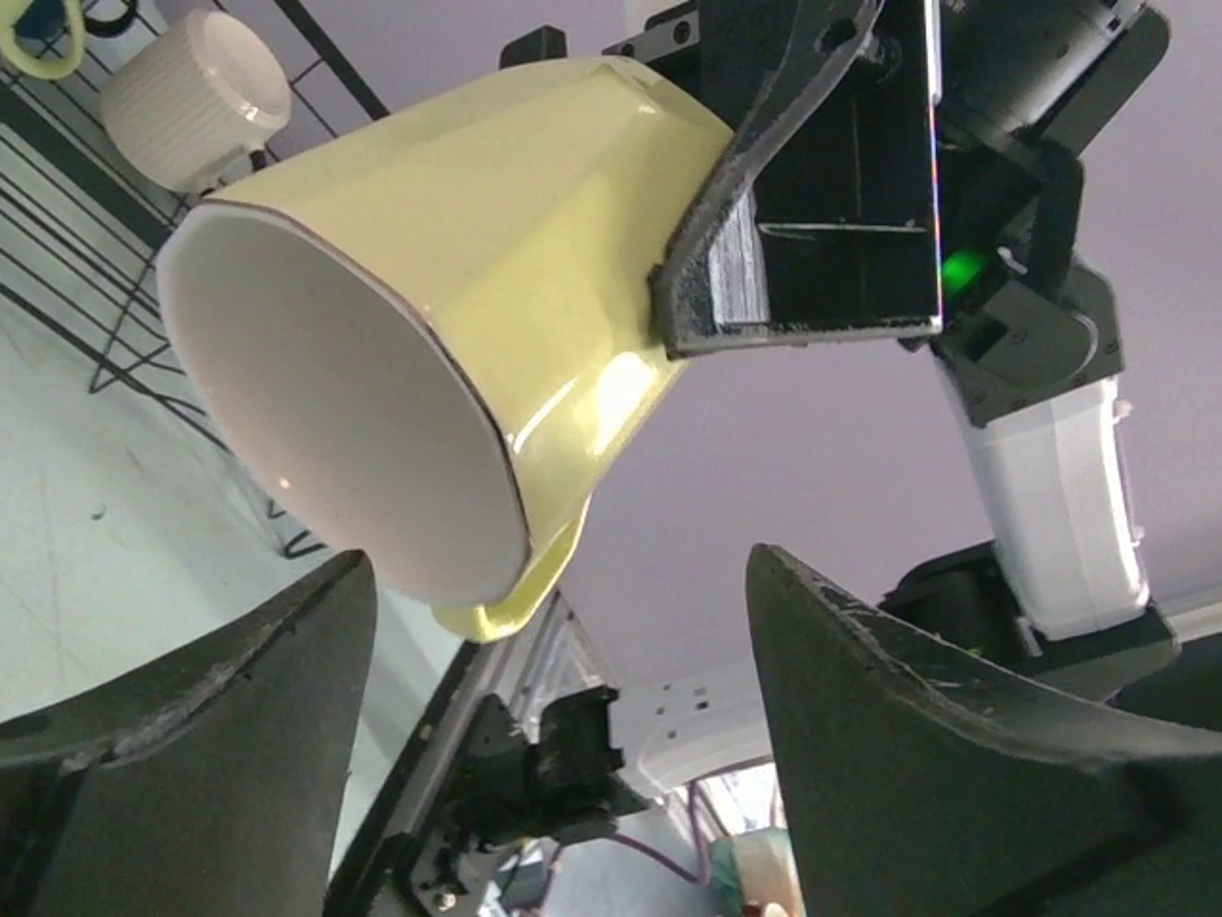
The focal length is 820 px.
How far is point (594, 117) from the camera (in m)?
0.149
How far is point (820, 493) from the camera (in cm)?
79.8
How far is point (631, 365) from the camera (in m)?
0.140
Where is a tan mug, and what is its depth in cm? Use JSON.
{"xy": [403, 281], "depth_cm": 11.2}
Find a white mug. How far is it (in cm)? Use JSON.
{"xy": [201, 96], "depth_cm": 52.0}
